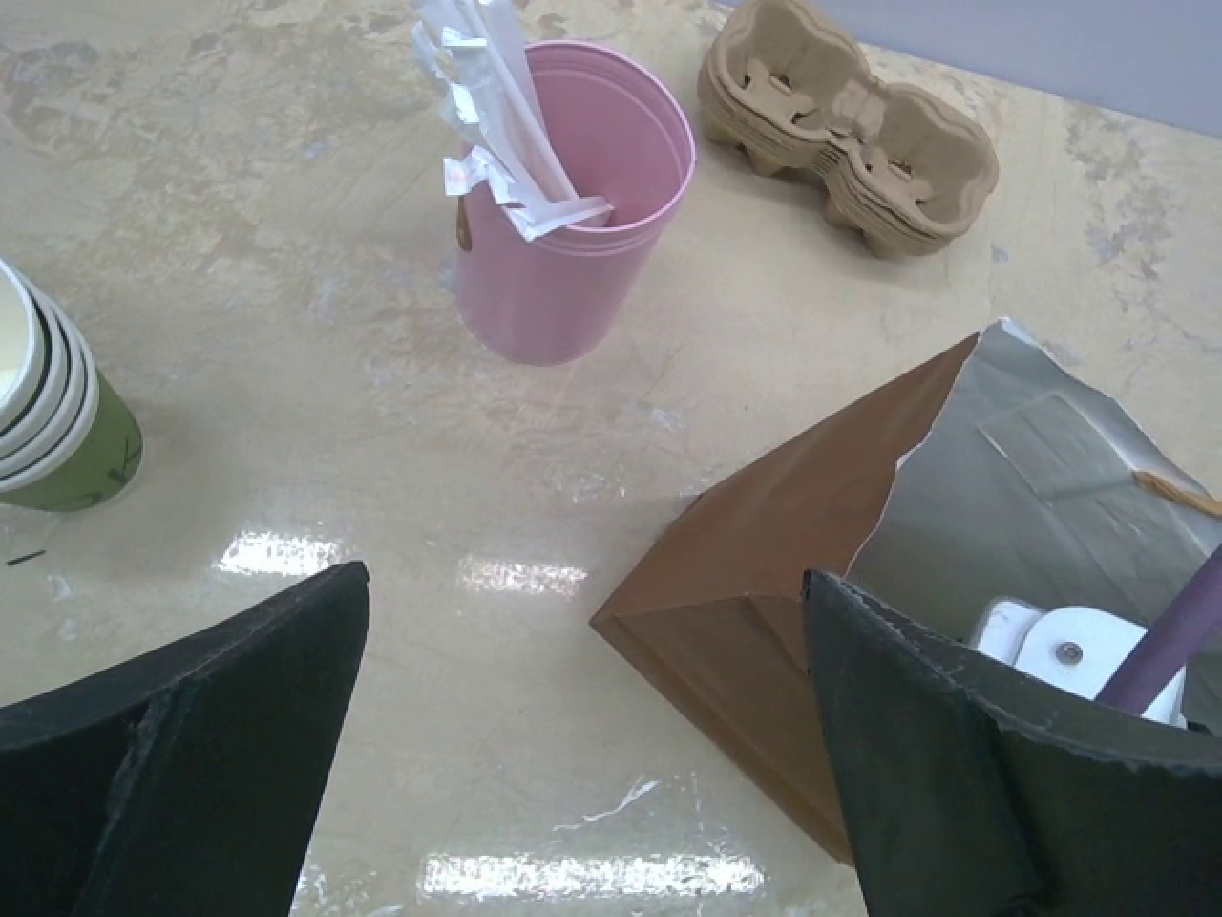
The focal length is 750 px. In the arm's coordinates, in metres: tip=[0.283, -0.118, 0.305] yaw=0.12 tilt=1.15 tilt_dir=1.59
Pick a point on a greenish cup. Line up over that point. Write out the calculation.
Greenish cup: at (104, 463)
Going straight down, the gripper lands at: (481, 655)
Error right in the image ≈ -0.184 m
Error up in the image ≈ 0.082 m
Image right, in the arm's axes = (cos(yaw), sin(yaw)) = (cos(0.12), sin(0.12)) = (0.993, 0.120)
Image up, in the arm's axes = (-sin(yaw), cos(yaw)) = (-0.120, 0.993)
Move = error right × image right + error up × image up = -0.184 × (0.993, 0.120) + 0.082 × (-0.120, 0.993) = (-0.193, 0.059) m
Target = tip + move = (0.283, -0.118) + (-0.193, 0.059) = (0.090, -0.059) m
Distance to move = √((-0.193)² + 0.059²) = 0.202 m
Lined up to begin with (within 0.02 m)? 0.202 ≥ 0.02, so no
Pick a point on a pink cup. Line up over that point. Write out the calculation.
Pink cup: at (541, 300)
Going straight down, the gripper lands at: (481, 655)
Error right in the image ≈ 0.014 m
Error up in the image ≈ 0.178 m
Image right, in the arm's axes = (cos(yaw), sin(yaw)) = (cos(0.12), sin(0.12)) = (0.993, 0.120)
Image up, in the arm's axes = (-sin(yaw), cos(yaw)) = (-0.120, 0.993)
Move = error right × image right + error up × image up = 0.014 × (0.993, 0.120) + 0.178 × (-0.120, 0.993) = (-0.007, 0.178) m
Target = tip + move = (0.283, -0.118) + (-0.007, 0.178) = (0.276, 0.060) m
Distance to move = √((-0.007)² + 0.178²) = 0.178 m
Lined up to begin with (within 0.02 m)? 0.178 ≥ 0.02, so no
